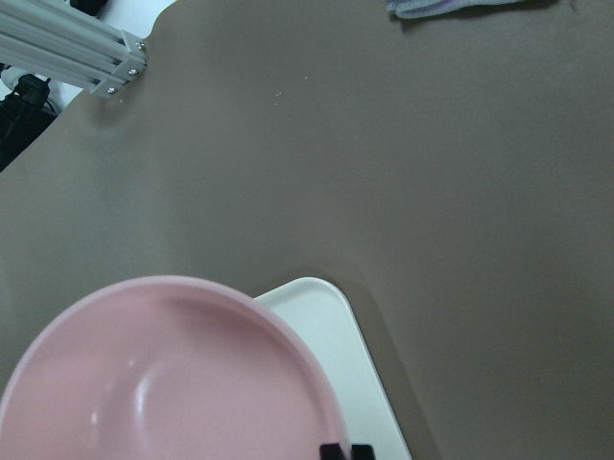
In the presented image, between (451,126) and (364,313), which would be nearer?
(451,126)

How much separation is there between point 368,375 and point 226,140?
0.232 metres

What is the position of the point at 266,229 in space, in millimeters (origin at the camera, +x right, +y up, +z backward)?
(-36, -1, -377)

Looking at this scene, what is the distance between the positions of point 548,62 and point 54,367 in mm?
328

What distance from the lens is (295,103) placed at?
365 millimetres

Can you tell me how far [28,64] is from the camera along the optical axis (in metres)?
0.381

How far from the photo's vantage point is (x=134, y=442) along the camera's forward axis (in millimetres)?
211

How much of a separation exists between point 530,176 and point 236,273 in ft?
0.796

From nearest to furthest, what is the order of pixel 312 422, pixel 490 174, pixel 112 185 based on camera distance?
pixel 312 422 → pixel 490 174 → pixel 112 185

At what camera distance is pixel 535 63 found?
0.285m

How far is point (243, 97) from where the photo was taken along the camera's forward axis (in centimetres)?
38.9

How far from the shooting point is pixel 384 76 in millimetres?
331

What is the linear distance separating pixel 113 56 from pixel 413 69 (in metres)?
0.277

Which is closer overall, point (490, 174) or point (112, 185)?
point (490, 174)

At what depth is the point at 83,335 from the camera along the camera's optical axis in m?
0.206

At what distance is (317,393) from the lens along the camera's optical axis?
199 mm

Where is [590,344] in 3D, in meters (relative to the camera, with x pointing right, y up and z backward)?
(0.172, -0.071, -0.269)

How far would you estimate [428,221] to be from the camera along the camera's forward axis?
31.5cm

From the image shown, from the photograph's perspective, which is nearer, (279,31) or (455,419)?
(455,419)

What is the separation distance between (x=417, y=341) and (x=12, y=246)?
0.501 meters

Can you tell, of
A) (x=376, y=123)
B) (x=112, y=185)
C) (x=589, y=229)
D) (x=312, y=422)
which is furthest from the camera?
(x=112, y=185)

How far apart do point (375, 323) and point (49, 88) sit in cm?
59.2

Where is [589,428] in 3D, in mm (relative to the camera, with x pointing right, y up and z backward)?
(171, -122, -269)
